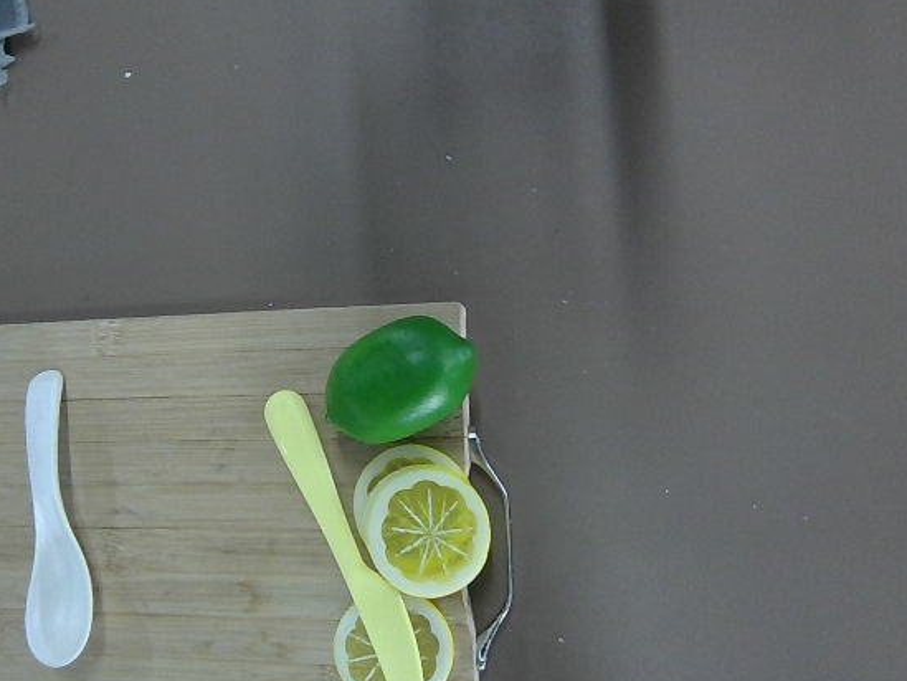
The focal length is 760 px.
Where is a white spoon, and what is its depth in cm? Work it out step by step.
Location: (60, 582)
Endpoints: (58, 372), (58, 666)
Span in the image = 666 - 372 = 294 px
True span ≈ 14.9 cm
Depth = focal length × true span / span in the image = 760 × 14.9 / 294 = 38.5 cm
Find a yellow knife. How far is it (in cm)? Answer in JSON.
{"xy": [288, 420], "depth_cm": 37.2}
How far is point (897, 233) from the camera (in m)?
0.34
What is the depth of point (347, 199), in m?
0.39
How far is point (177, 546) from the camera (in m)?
0.39
